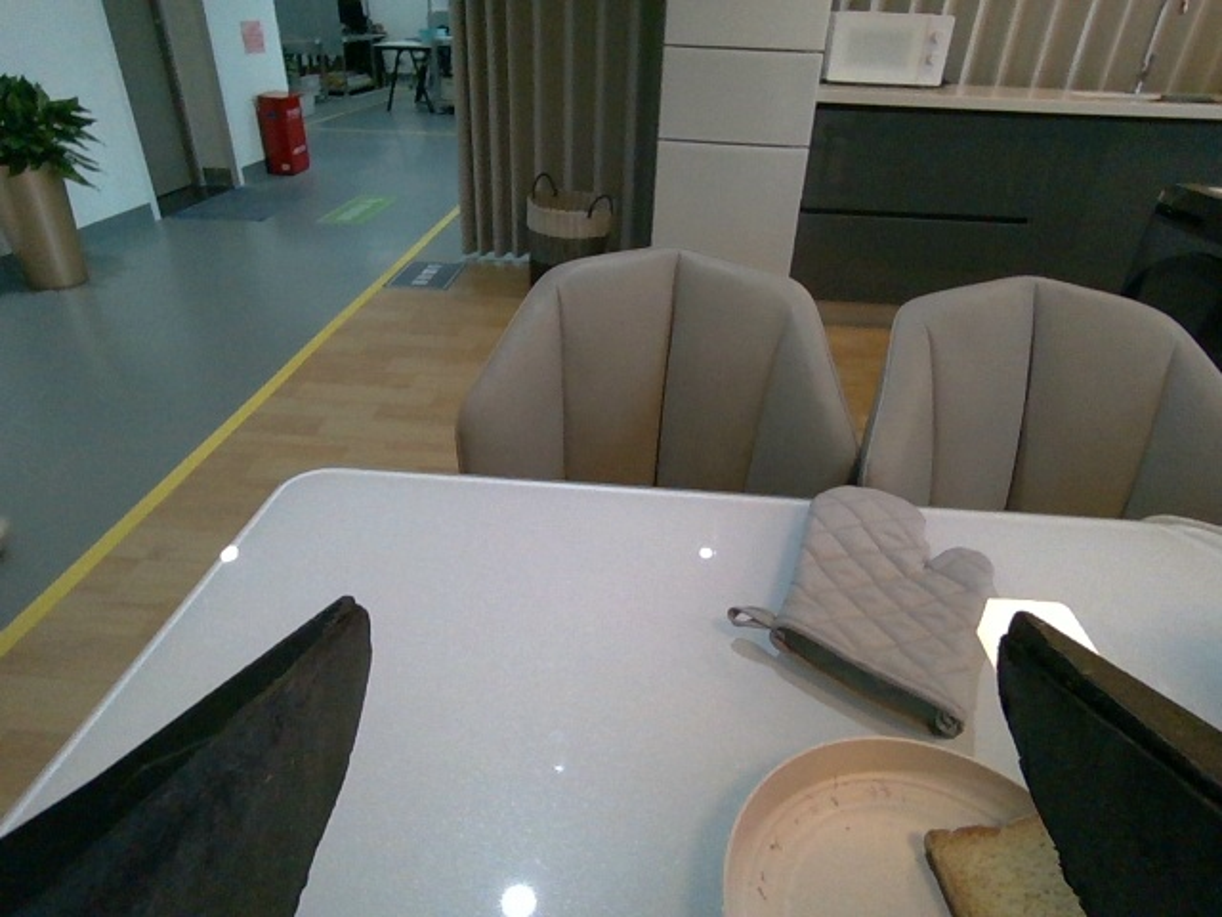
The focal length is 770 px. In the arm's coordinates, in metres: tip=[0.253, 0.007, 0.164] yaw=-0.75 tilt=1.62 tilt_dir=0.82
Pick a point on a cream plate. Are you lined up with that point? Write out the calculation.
Cream plate: at (839, 841)
Going straight down, the gripper lands: below the image
Gap right in the image ≈ 0.134 m
Gap up in the image ≈ 0.211 m
Image right, in the arm's axes = (cos(yaw), sin(yaw)) = (cos(-0.75), sin(-0.75)) = (0.732, -0.682)
Image up, in the arm's axes = (-sin(yaw), cos(yaw)) = (0.682, 0.732)
Move = gap right × image right + gap up × image up = 0.134 × (0.732, -0.682) + 0.211 × (0.682, 0.732) = (0.242, 0.063) m
New position = tip + move = (0.253, 0.007) + (0.242, 0.063) = (0.495, 0.070) m
Distance to move = √(0.242² + 0.063²) = 0.250 m
Lined up (within 0.02 m)? 0.250 ≥ 0.02, so no
